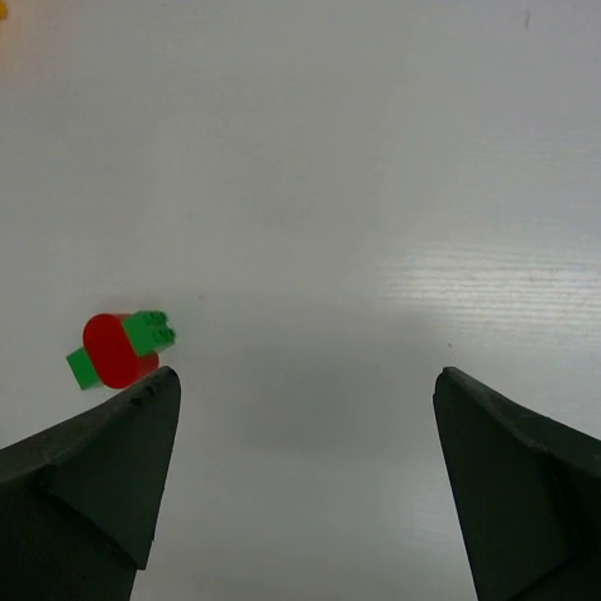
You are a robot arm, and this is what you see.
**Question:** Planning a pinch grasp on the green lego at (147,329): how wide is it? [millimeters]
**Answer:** 32 millimeters

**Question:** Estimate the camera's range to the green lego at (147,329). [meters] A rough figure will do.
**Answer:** 0.39 meters

